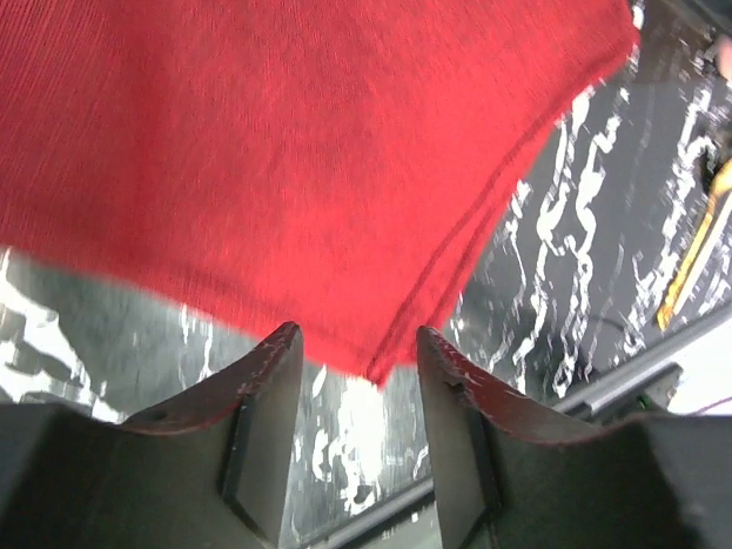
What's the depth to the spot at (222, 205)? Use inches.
Estimated at 7.3 in.
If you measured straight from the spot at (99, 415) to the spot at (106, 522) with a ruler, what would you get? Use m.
0.179 m or so.
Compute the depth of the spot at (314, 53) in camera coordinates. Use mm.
Somewhere near 183 mm.
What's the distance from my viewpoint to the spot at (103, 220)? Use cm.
I'd say 16.4 cm.
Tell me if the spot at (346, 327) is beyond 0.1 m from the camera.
yes
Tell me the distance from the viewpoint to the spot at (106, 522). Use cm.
Roughly 4.3 cm.
